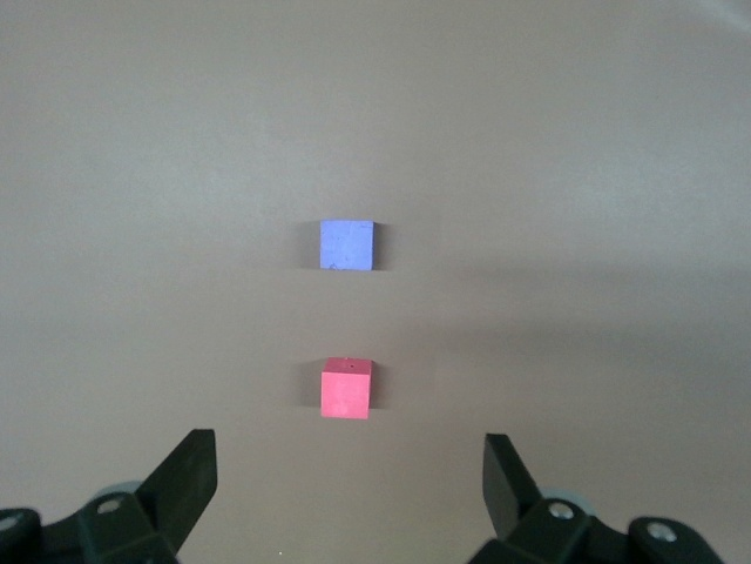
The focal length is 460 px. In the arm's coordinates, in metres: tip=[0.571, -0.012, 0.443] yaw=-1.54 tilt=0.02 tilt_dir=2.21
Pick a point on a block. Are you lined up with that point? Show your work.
Block: at (345, 376)
Going straight down, the gripper lands at: (377, 300)
Error right in the image ≈ -0.041 m
Error up in the image ≈ -0.089 m
Image right, in the arm's axes = (cos(yaw), sin(yaw)) = (cos(-1.54), sin(-1.54)) = (0.031, -1.000)
Image up, in the arm's axes = (-sin(yaw), cos(yaw)) = (1.000, 0.031)
Move = error right · image right + error up · image up = -0.041 · (0.031, -1.000) + (-0.089) · (1.000, 0.031) = (-0.090, 0.038) m
New position = tip + move = (0.571, -0.012) + (-0.090, 0.038) = (0.481, 0.026) m
Distance to move = √((-0.090)² + 0.038²) = 0.098 m
Lined up (within 0.02 m)? 0.098 ≥ 0.02, so no
